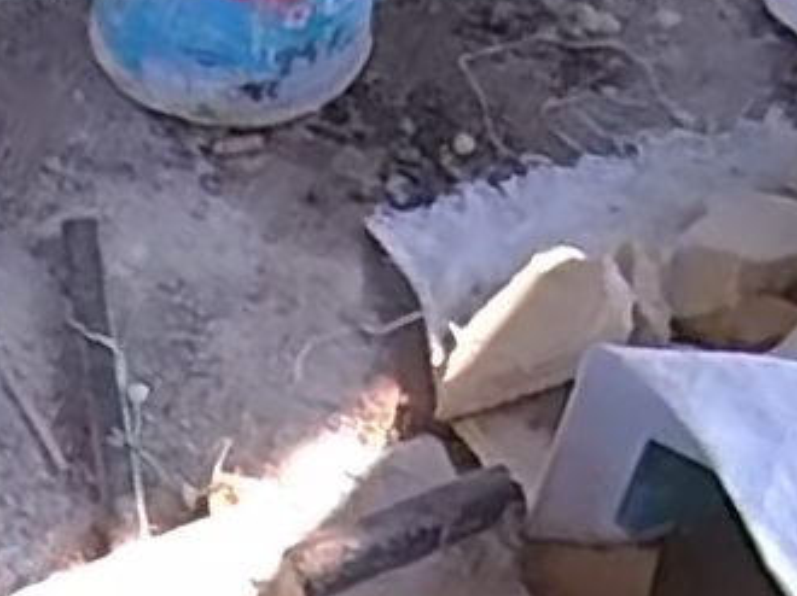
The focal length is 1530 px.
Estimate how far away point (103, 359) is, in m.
0.809
